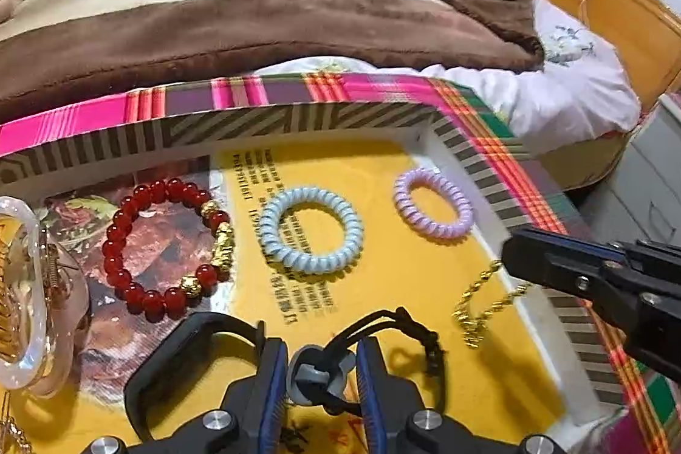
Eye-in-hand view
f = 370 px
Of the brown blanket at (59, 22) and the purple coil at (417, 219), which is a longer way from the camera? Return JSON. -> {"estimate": "brown blanket"}
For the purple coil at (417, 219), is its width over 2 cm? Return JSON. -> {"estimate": true}
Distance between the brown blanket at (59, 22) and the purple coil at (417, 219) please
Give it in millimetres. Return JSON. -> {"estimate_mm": 590}
